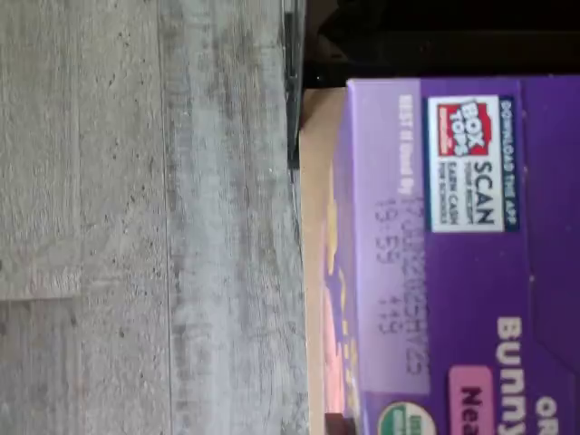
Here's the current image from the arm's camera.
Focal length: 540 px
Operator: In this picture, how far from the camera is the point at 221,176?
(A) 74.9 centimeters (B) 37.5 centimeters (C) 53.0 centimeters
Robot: (B) 37.5 centimeters
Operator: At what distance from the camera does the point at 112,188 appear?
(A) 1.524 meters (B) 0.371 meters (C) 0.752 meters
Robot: (B) 0.371 meters
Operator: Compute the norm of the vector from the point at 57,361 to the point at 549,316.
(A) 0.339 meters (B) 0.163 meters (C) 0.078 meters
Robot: (A) 0.339 meters
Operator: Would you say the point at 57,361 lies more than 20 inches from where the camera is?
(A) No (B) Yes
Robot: (A) No
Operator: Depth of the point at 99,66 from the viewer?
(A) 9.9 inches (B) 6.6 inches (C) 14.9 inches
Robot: (C) 14.9 inches
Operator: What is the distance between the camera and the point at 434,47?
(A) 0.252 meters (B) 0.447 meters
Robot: (A) 0.252 meters
